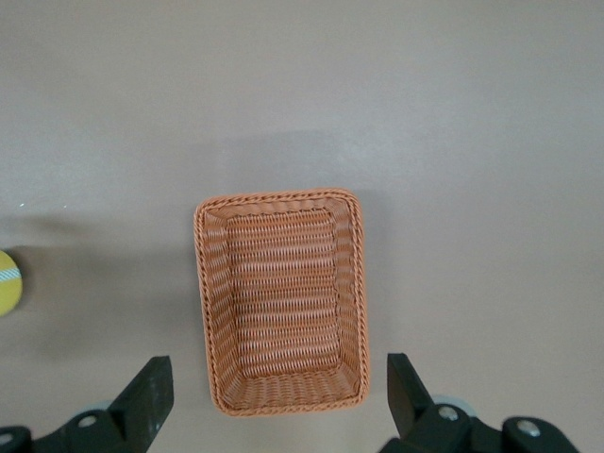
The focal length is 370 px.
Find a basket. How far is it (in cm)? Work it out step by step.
Position in the image: (279, 254)
Opposite edges: (275, 192), (292, 412)
Apparent size = √((292 − 275)² + (412 − 192)²) = 221 px
Actual size ≈ 33.9 cm
Depth = focal length × actual size / apparent size = 370 × 33.9 / 221 = 56.8 cm
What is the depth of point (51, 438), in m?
0.10
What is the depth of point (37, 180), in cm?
57.4
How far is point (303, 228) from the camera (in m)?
0.58
